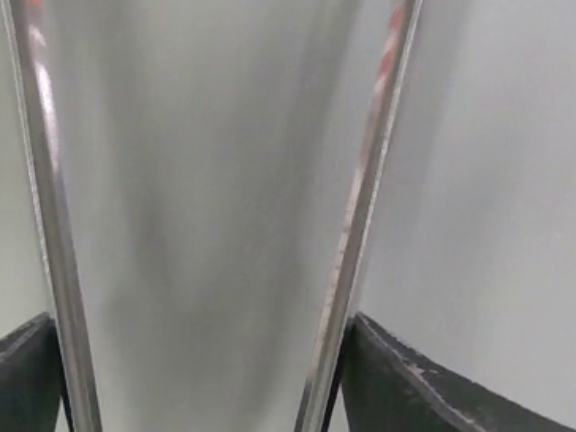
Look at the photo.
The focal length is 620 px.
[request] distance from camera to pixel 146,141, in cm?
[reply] 15.8
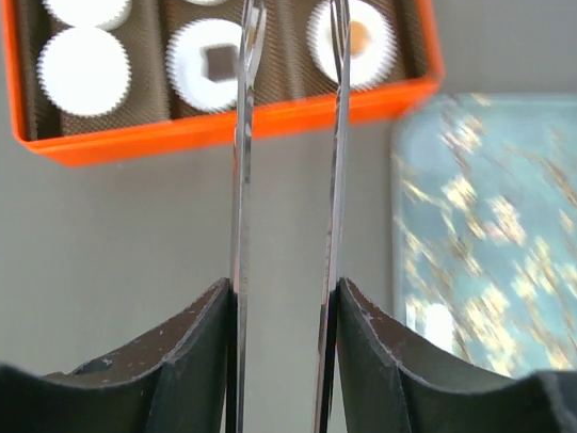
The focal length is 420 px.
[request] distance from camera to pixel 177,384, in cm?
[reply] 7.1
